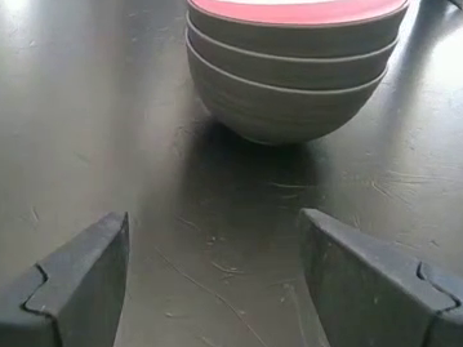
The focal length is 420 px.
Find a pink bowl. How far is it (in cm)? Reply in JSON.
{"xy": [356, 8], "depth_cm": 22.6}
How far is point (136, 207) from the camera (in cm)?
28.5
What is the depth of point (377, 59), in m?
0.249
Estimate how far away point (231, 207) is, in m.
0.290
